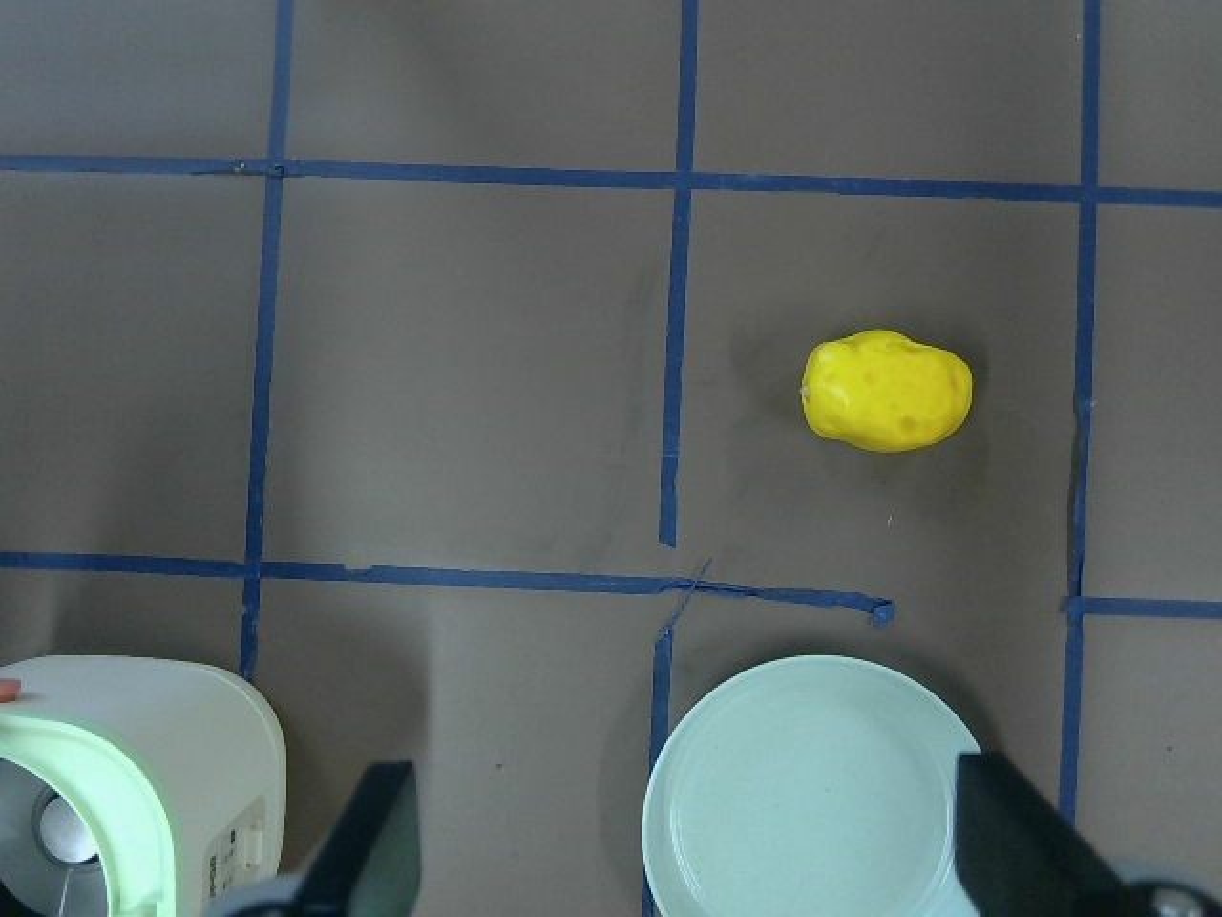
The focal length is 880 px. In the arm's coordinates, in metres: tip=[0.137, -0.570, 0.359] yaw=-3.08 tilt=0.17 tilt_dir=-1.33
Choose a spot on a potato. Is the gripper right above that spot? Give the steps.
Potato: at (886, 390)
Going straight down, the gripper lands at: (657, 601)
Error right in the picture ≈ 0.120 m
Error up in the picture ≈ 0.113 m
Picture right, in the arm's axes = (cos(yaw), sin(yaw)) = (cos(-3.08), sin(-3.08)) = (-0.998, -0.062)
Picture up, in the arm's axes = (-sin(yaw), cos(yaw)) = (0.062, -0.998)
Move = error right × picture right + error up × picture up = 0.120 × (-0.998, -0.062) + 0.113 × (0.062, -0.998) = (-0.113, -0.120) m
New position = tip + move = (0.137, -0.570) + (-0.113, -0.120) = (0.024, -0.690) m
Length of the move = √((-0.113)² + (-0.120)²) = 0.165 m
Lined up (within 0.02 m)? 0.165 ≥ 0.02, so no
